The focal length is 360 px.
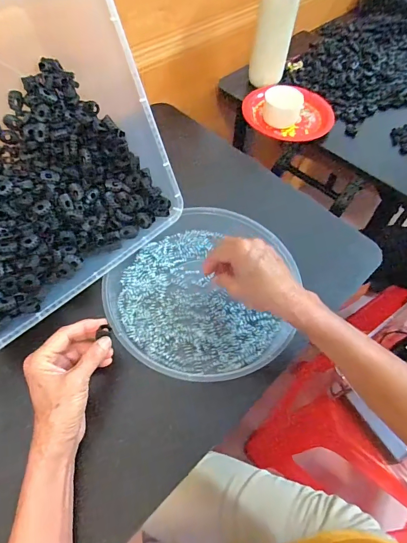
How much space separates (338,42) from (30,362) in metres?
0.881

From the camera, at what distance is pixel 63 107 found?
1.450 ft

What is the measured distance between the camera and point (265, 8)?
2.059 feet

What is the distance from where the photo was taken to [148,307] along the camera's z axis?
1.440 feet

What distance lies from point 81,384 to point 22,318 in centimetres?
11.5

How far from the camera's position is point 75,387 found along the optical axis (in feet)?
1.077

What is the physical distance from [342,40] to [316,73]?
0.144 meters

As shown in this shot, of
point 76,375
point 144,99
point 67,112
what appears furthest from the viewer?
point 67,112

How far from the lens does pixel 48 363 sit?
339mm

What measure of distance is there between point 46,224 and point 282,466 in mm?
842

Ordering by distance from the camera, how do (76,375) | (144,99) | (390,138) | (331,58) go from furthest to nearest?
(331,58) → (390,138) → (144,99) → (76,375)

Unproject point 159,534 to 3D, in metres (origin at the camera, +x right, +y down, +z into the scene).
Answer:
(-0.055, 0.334, 0.452)

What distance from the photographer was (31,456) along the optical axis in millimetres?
304

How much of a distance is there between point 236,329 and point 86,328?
0.565 feet

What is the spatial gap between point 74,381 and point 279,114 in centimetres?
56.4

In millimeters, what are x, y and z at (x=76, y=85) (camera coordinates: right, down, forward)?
(-158, -232, 444)

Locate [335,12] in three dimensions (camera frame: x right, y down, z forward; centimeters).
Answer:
(35.8, -70.5, 96.8)

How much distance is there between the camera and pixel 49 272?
1.362 ft

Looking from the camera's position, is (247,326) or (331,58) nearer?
(247,326)

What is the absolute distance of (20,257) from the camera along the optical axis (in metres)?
0.404

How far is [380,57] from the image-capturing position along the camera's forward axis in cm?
79.2

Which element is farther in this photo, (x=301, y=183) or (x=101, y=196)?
(x=301, y=183)

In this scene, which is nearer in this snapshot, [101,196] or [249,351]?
[249,351]
